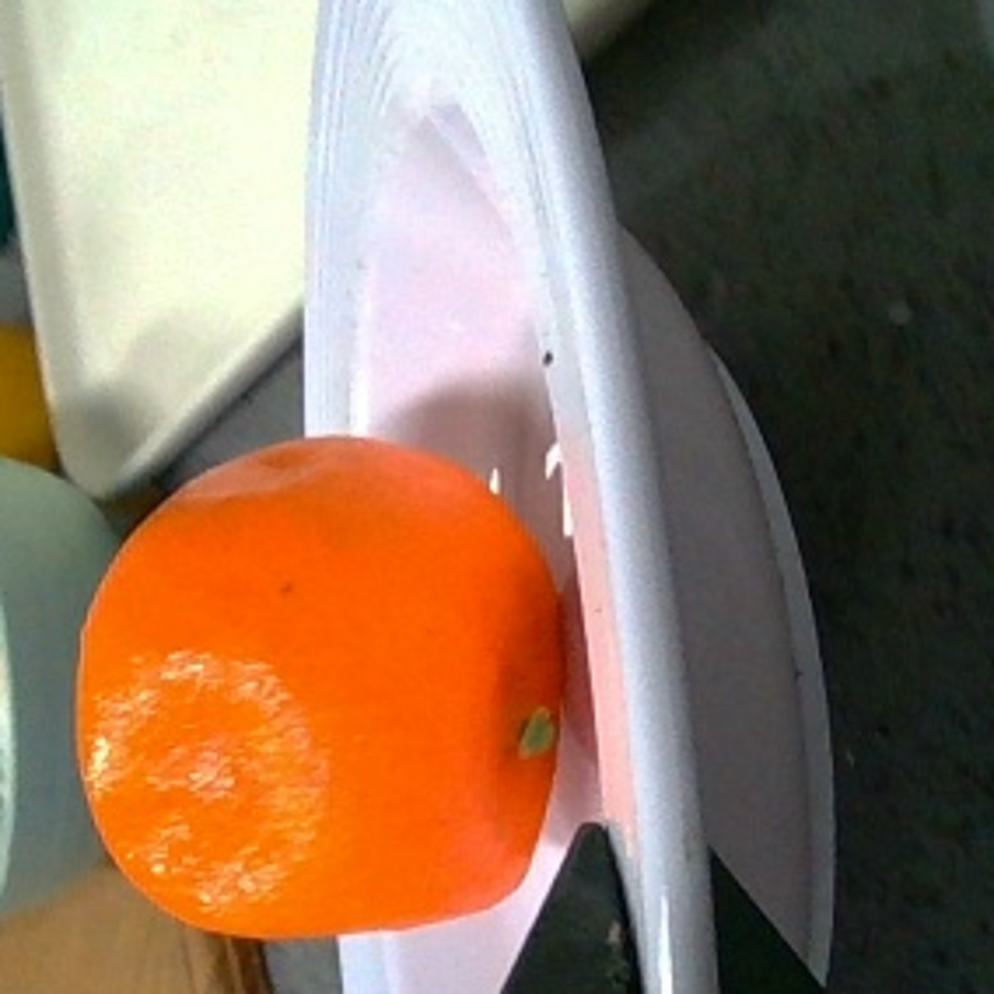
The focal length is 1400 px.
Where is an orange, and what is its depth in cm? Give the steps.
Location: (323, 631)
Opposite edges: (78, 687), (561, 687)
Apparent size = 561 - 78 = 483 px
Physical size ~ 5.6 cm
Distance from the camera = focal length * physical size / apparent size = 1400 * 5.6 / 483 = 16.2 cm
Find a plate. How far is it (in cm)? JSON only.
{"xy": [488, 323], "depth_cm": 20.2}
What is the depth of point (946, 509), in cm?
18.3
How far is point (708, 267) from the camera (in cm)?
21.7
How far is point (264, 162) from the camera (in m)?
0.332
